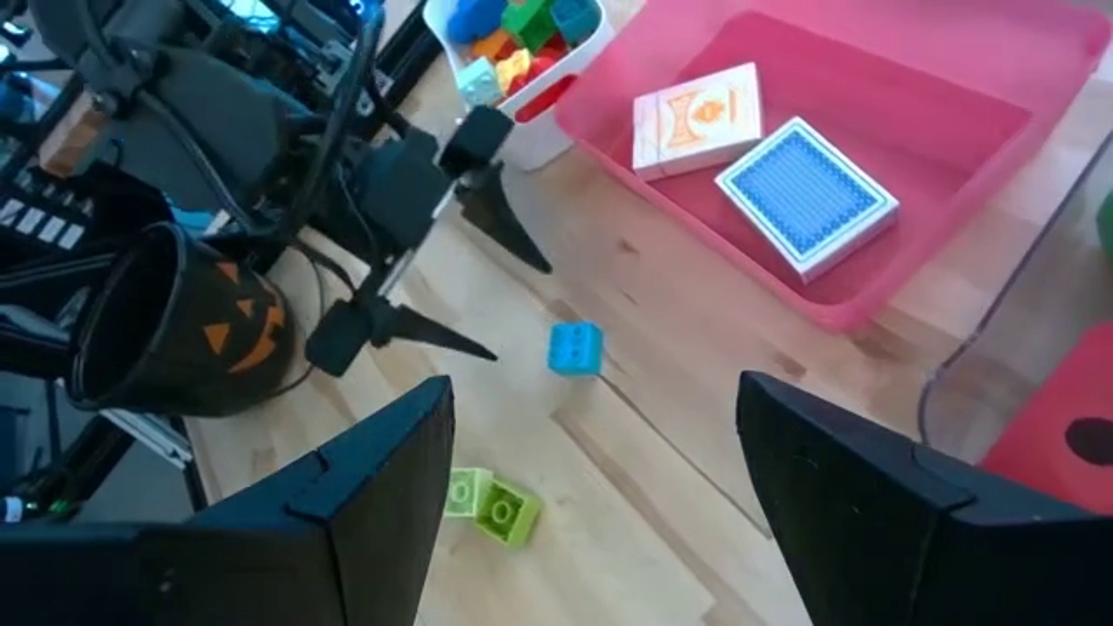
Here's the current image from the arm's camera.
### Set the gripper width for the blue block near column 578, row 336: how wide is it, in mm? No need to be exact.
36

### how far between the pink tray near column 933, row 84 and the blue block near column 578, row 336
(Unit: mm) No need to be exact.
274

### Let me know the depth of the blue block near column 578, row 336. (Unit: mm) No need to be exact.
390

